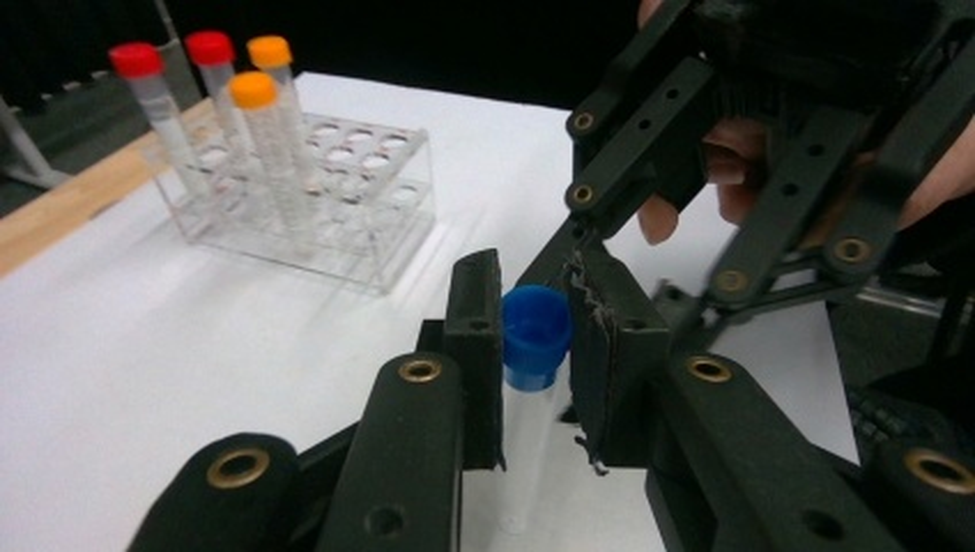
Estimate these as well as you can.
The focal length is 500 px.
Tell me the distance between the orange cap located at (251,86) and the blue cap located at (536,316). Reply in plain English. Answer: Straight-line distance, the orange cap located at (251,86) to the blue cap located at (536,316): 22.4 centimetres.
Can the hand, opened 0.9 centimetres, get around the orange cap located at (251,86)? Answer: no
